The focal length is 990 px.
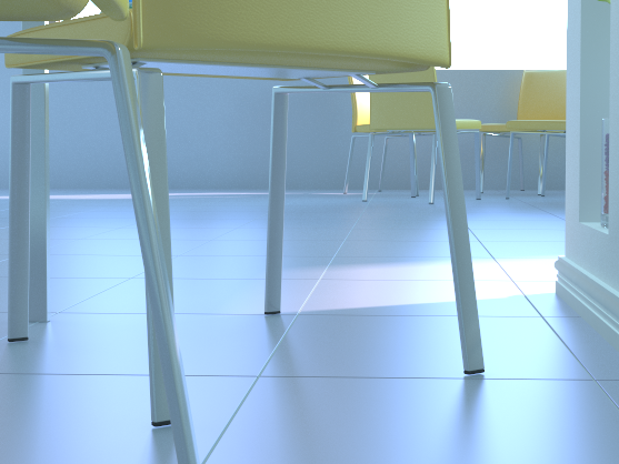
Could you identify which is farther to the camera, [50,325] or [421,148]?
[421,148]

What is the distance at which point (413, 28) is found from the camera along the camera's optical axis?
40.2 inches

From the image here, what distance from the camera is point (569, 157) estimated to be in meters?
1.57

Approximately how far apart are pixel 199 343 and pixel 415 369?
0.97ft

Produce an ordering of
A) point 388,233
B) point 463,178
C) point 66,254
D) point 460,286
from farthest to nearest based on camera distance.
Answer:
point 463,178 > point 388,233 > point 66,254 > point 460,286

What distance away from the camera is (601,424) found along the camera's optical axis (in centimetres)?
86

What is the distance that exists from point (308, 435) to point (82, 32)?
462mm

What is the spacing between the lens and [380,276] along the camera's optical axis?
1.86 metres

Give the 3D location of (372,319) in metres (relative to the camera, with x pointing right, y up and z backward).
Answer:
(0.09, -0.12, -1.40)

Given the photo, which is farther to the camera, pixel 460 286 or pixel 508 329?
pixel 508 329

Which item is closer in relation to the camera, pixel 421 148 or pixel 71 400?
pixel 71 400

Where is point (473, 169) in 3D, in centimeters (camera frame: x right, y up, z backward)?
(98, 37, -580)

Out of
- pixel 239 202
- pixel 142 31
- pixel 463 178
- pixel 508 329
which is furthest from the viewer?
pixel 463 178

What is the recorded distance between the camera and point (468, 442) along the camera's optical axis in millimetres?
813

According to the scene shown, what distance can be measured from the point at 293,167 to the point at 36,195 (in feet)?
14.9

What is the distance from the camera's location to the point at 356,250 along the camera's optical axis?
2.35m

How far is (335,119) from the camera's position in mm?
5854

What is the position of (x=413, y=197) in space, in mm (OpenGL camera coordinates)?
(520, 174, -4879)

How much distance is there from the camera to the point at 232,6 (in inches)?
35.8

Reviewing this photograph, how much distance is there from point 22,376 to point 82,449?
0.28 meters

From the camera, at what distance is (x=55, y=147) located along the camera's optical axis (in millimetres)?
6029

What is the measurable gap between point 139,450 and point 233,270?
46.1 inches

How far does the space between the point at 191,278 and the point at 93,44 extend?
1.21 meters
